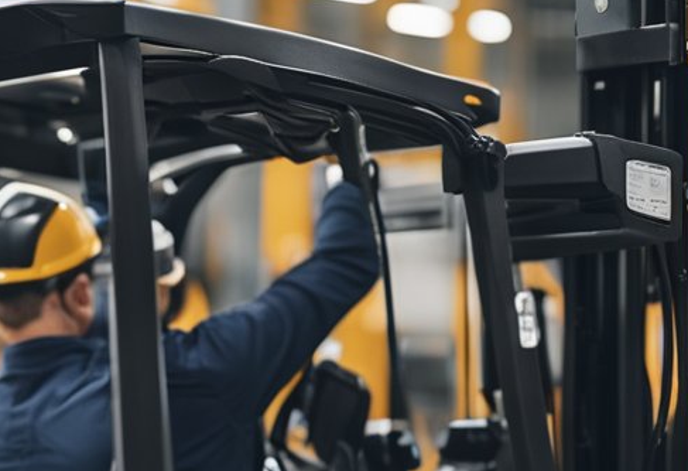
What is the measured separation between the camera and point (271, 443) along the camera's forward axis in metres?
3.74

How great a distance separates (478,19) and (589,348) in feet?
44.6

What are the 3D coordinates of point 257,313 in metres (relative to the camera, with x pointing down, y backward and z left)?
(0.13, -3.04, 0.15)

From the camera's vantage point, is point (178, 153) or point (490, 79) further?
point (490, 79)

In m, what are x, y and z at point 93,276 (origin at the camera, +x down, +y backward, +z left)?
(0.08, -3.73, 0.52)

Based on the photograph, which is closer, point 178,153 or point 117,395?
point 117,395

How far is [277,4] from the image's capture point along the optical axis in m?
17.4

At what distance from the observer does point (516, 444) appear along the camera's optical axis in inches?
116

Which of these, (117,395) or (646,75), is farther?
(646,75)

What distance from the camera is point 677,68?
12.0ft

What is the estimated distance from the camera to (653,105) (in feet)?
12.1

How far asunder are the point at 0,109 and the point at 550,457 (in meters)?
1.67

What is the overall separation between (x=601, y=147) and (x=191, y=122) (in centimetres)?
89

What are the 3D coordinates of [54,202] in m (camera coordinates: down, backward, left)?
(-0.06, -3.30, 0.53)

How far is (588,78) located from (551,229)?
0.39 m

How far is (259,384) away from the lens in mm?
3025

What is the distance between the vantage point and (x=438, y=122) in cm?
305

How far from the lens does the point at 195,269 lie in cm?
1188

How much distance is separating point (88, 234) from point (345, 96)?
0.67 meters

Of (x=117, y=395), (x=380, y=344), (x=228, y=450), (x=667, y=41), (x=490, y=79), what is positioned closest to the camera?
(x=117, y=395)

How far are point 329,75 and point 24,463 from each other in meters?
0.85

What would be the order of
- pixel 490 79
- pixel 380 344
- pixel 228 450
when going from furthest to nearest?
pixel 490 79
pixel 380 344
pixel 228 450

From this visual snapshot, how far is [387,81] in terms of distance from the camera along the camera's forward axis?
297 centimetres
